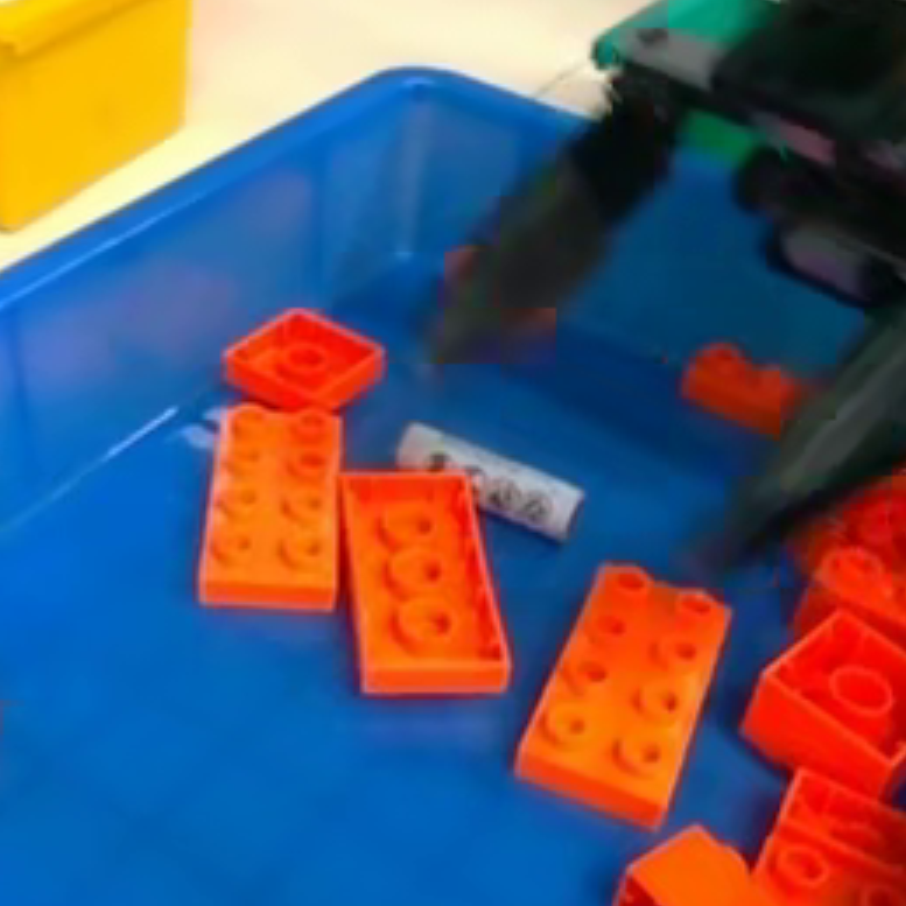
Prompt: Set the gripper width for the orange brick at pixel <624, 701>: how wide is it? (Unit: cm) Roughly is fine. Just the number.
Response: 3

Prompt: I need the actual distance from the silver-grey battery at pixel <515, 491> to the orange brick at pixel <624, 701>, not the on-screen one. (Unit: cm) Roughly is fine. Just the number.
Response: 6

